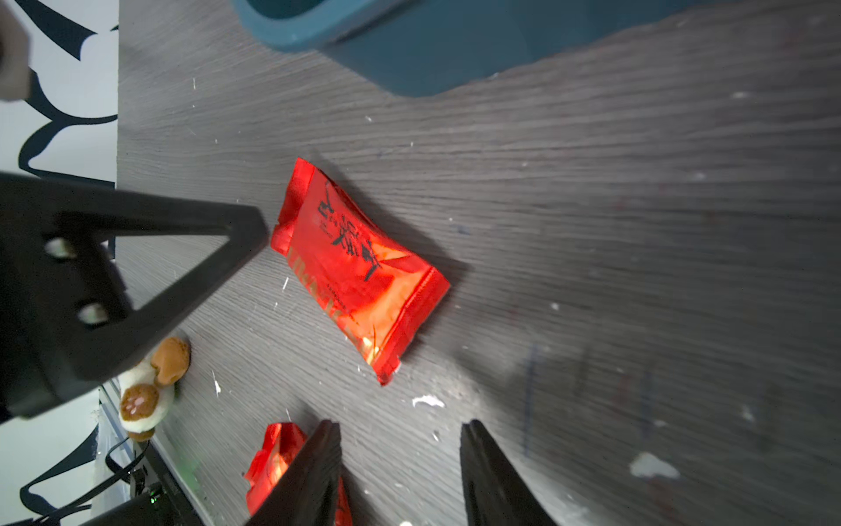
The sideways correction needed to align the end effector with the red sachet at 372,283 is 0.6in left.
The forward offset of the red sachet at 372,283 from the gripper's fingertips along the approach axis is 1.7in.
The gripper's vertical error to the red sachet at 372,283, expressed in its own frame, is 1.0in up.
